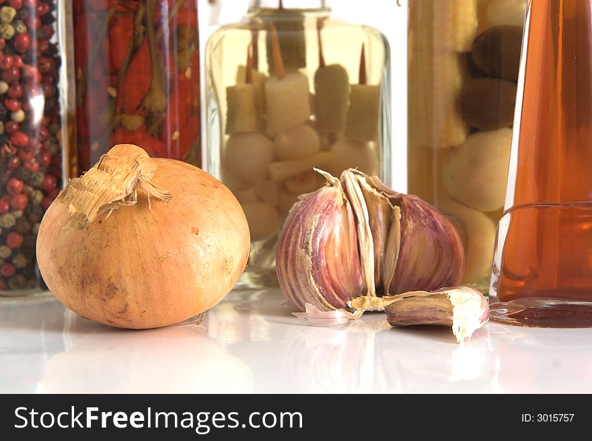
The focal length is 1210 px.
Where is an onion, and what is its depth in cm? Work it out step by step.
Position in the image: (142, 241)
Endpoints: (37, 247), (247, 233)
Size in pixels = √((247 − 37)² + (247 − 233)²) = 210 px
Real size ≈ 7.2 cm
Distance from the camera = focal length × real size / size in pixels = 1210 × 7.2 / 210 = 41.5 cm
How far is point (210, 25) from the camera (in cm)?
52.5
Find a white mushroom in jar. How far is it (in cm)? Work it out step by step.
Position in the image: (479, 170)
Endpoints: (467, 205), (494, 130)
Size in pixels = √((494 − 467)² + (205 − 130)²) = 80 px
Real size ≈ 3.1 cm
Distance from the camera = focal length × real size / size in pixels = 1210 × 3.1 / 80 = 46.9 cm
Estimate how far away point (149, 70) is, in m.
0.482
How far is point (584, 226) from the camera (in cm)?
42.2
